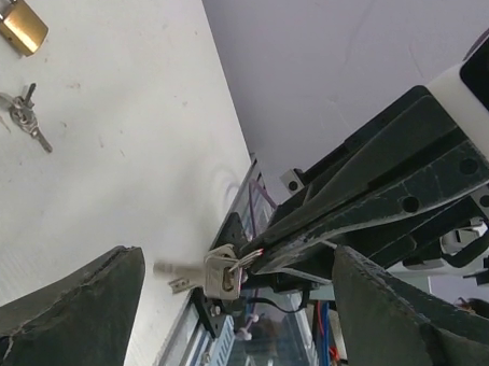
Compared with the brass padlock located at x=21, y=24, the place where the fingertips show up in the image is lower.
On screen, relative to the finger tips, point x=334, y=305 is lower.
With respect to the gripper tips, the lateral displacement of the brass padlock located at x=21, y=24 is 5.6 in to the left.
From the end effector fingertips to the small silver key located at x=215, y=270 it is 1.3 in.
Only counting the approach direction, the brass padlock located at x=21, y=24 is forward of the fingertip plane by 7.1 in.
